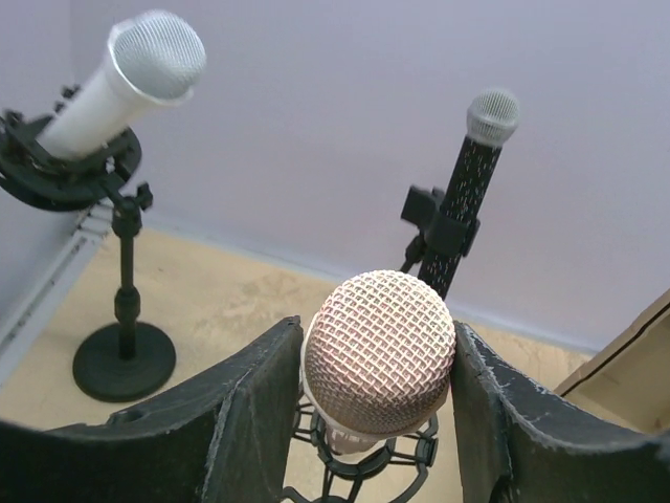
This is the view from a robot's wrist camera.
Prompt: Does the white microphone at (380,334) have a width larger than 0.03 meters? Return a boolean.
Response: true

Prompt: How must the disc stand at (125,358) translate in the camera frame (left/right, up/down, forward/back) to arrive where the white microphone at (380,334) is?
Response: right by 0.333 meters; up by 0.105 meters; back by 0.423 meters

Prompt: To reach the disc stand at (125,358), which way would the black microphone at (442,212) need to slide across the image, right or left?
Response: left

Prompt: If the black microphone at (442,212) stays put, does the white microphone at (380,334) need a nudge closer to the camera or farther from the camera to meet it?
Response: farther

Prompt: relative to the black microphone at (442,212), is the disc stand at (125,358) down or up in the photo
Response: down

